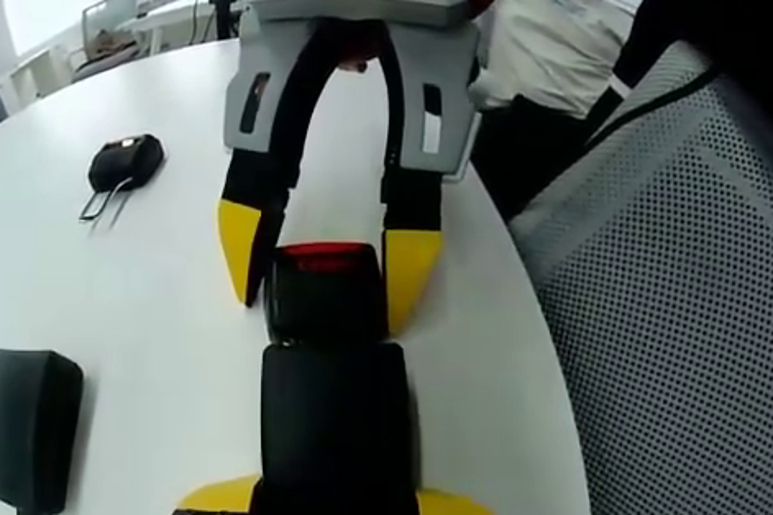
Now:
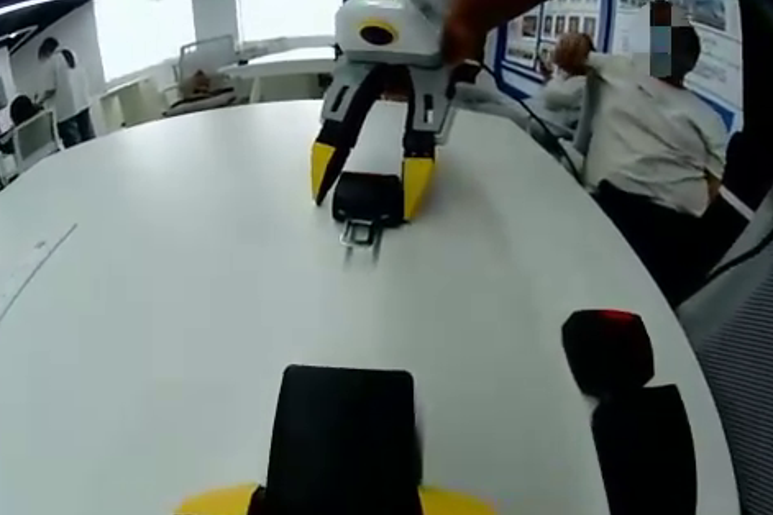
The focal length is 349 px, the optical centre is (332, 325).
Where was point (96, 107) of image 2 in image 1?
[6, 86]
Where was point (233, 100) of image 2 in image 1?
[137, 54]
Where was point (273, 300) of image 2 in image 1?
[36, 286]
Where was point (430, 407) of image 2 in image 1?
[103, 363]
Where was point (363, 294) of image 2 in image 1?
[89, 266]
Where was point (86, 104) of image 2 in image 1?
out of view
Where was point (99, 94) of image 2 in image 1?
[9, 71]
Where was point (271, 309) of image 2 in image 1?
[33, 293]
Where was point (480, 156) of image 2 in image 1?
hidden
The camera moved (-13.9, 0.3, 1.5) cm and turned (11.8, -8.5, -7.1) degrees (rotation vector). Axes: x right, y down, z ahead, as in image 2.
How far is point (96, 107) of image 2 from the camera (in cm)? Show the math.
In image 1: (6, 86)
Lens distortion: too large to triangulate
Depth by eye ~ 293.1 cm
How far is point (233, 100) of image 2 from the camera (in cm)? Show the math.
In image 1: (137, 54)
Lens distortion: too large to triangulate
Depth by eye ~ 210.5 cm
